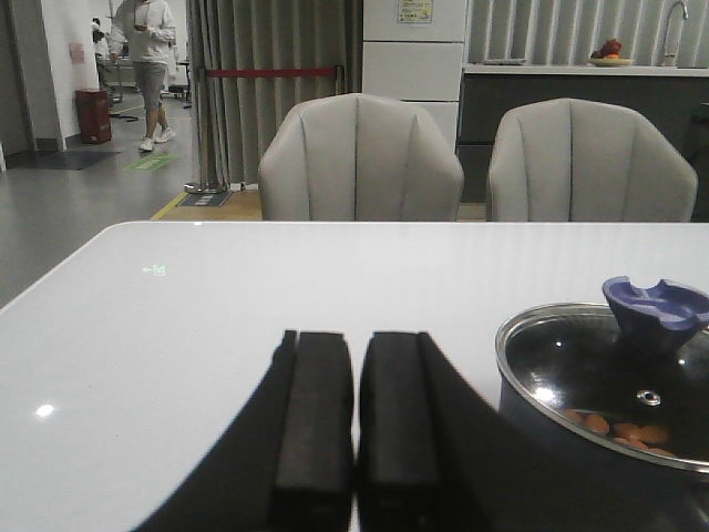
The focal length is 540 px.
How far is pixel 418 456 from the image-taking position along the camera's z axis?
7.7cm

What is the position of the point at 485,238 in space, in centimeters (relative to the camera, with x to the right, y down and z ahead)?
(19.8, -0.4, 82.5)

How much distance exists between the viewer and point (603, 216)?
1278 millimetres

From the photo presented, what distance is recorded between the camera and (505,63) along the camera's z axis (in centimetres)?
305.1

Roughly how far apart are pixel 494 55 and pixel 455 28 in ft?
2.215

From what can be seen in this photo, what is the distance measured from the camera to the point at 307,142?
1.247 meters

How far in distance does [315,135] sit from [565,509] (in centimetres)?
123.2

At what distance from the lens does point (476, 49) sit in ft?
10.554

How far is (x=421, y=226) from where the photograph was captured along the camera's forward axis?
0.879 meters

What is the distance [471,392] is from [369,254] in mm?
670

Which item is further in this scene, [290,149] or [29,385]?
[290,149]

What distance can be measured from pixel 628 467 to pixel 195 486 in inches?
10.21

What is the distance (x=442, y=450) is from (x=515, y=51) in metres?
3.453

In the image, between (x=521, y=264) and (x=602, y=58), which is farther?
(x=602, y=58)

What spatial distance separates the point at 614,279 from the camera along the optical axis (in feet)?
1.084

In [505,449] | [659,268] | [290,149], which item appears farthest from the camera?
[290,149]

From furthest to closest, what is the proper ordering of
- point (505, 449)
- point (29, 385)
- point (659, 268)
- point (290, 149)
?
point (290, 149) > point (659, 268) > point (29, 385) > point (505, 449)

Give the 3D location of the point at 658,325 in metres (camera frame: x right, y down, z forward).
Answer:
(0.162, 0.045, 0.293)

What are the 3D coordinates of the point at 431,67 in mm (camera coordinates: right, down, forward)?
(374, -857, 2683)

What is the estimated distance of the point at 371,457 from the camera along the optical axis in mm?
77

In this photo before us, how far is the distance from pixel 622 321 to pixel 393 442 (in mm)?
277

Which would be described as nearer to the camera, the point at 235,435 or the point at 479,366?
the point at 235,435

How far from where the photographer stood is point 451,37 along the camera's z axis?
8.675 feet
